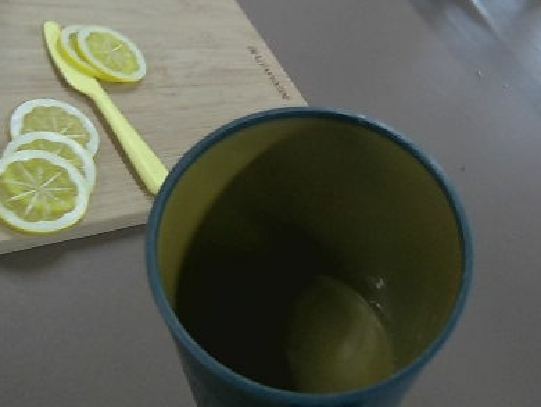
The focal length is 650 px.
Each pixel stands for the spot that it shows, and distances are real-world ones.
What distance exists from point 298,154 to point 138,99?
1.100ft

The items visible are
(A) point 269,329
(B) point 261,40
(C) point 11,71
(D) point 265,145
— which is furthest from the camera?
(B) point 261,40

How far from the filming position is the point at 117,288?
0.412m

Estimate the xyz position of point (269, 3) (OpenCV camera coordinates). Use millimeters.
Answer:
(-1, -227, 720)

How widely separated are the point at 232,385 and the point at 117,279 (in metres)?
0.294

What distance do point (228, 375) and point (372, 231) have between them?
79 mm

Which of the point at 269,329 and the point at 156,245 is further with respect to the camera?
the point at 269,329

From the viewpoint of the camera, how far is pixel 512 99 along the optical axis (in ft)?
3.017

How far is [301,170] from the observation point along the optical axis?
190 millimetres

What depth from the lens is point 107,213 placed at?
418mm

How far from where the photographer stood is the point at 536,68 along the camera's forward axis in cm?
104.8

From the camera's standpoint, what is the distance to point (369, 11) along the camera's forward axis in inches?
33.36

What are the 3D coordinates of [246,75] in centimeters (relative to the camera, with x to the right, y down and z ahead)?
(-2.2, -11.7, 58.7)

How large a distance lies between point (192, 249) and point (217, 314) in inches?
1.24

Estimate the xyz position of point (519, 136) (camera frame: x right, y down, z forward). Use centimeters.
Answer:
(33.4, -8.9, 85.2)

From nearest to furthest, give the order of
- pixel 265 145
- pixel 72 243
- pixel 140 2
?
pixel 265 145
pixel 72 243
pixel 140 2

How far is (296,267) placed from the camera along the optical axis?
22.2 centimetres

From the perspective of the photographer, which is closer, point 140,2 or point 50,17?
point 50,17

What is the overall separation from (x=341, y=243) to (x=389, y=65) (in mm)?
613

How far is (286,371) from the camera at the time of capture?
21.5 cm

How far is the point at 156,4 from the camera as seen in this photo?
581mm

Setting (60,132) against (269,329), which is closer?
(269,329)

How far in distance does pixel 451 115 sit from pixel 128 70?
0.444 meters
